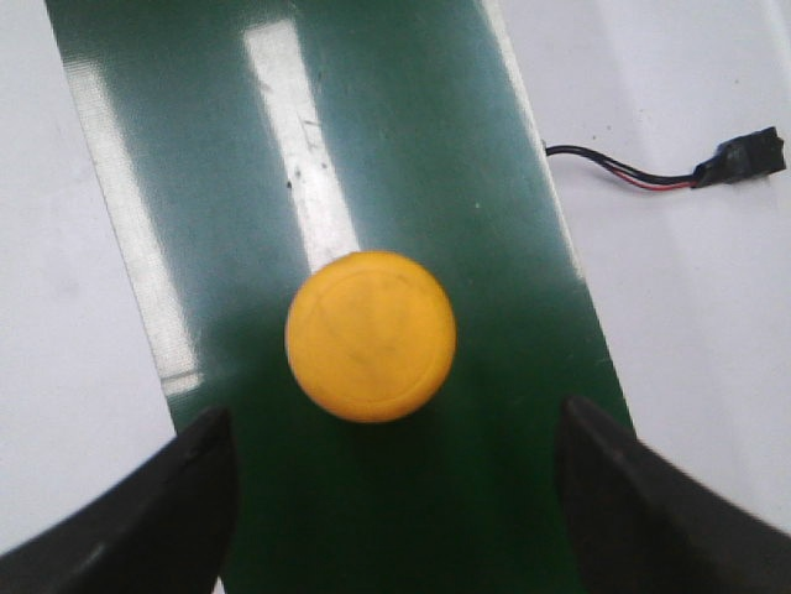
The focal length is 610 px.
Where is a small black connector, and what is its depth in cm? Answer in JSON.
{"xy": [750, 155], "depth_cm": 27.8}
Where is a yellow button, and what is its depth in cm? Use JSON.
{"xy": [368, 327], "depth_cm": 13.6}
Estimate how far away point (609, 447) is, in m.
0.09
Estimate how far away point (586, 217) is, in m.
0.28
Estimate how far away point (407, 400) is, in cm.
13.6
